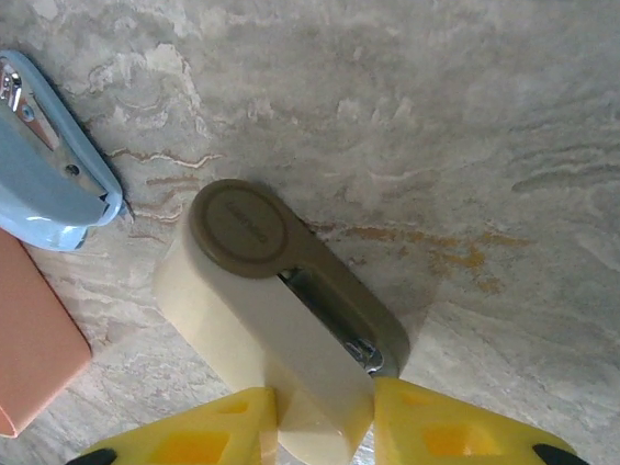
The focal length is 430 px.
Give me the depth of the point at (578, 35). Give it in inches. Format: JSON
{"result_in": 2.5}

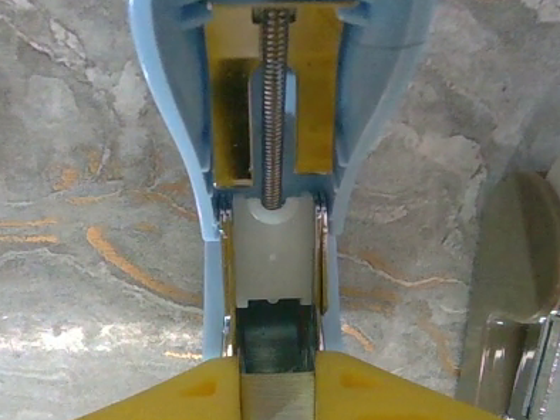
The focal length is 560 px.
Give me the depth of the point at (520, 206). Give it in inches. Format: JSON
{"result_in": 3.7}

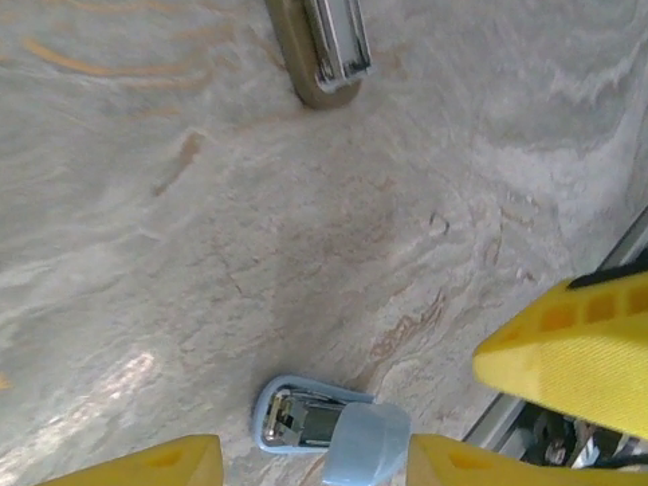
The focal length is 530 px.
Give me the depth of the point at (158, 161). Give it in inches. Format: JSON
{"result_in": 6.1}

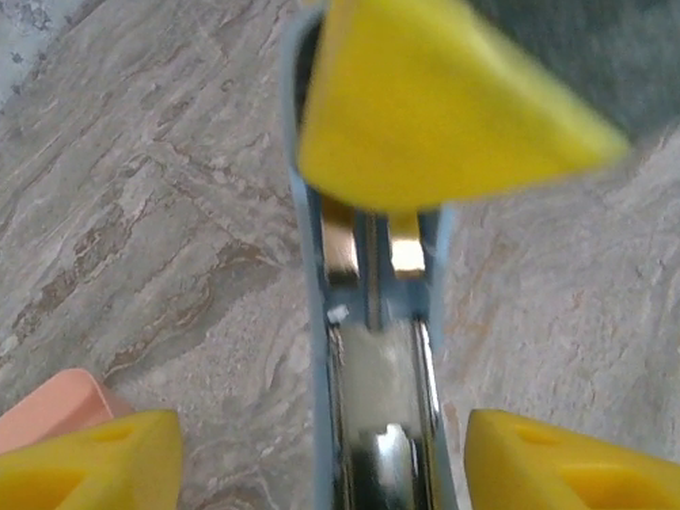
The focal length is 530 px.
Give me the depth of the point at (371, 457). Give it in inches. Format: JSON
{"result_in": 3.6}

